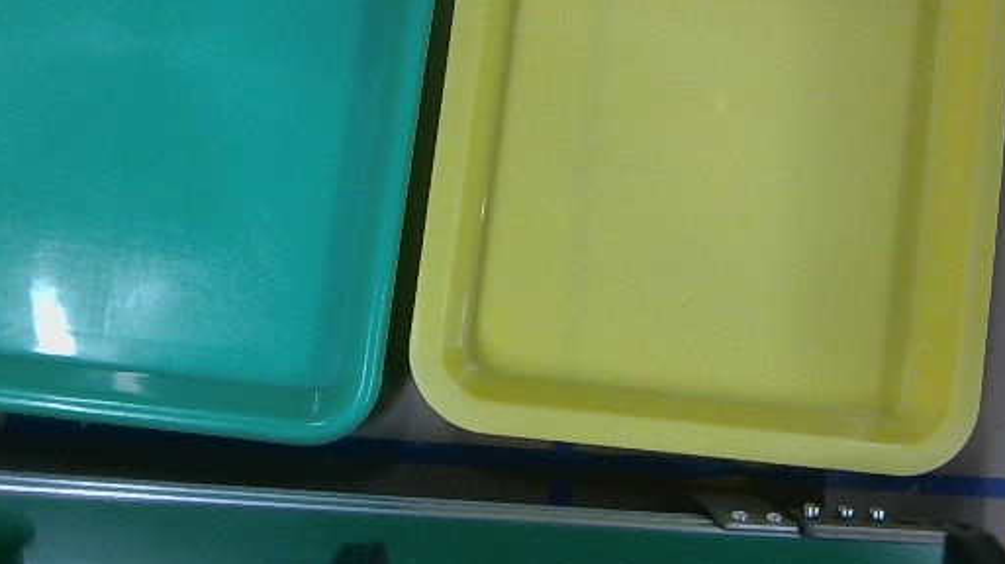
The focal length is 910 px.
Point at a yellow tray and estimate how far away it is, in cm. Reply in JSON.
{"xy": [712, 220], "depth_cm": 44.2}
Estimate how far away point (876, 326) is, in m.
0.449
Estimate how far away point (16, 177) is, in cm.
40.6
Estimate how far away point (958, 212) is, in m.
0.436
